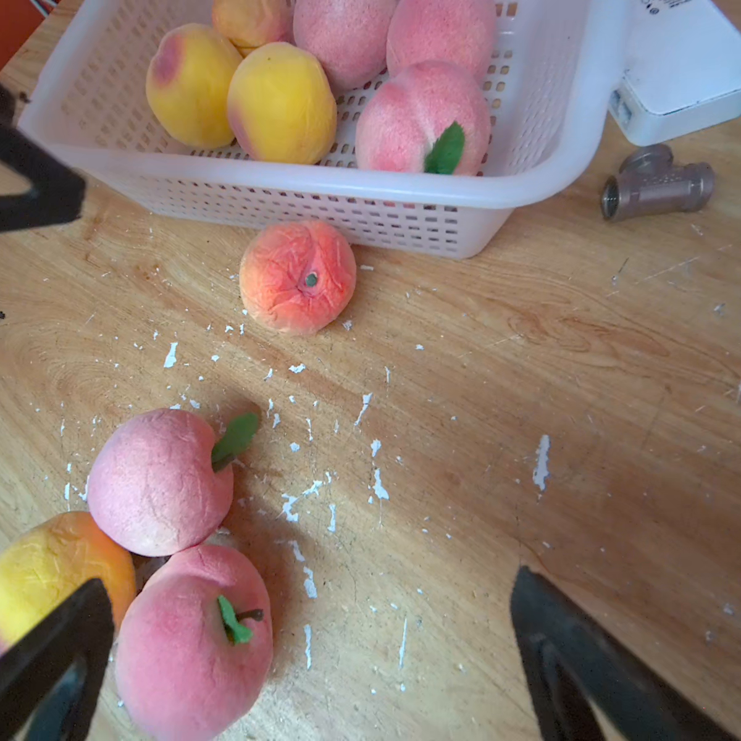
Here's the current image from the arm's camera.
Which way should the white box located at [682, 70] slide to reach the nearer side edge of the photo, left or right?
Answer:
Right.
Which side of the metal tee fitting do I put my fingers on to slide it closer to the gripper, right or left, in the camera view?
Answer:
Right.
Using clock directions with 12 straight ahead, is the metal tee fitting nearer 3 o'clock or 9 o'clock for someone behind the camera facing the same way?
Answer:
3 o'clock.
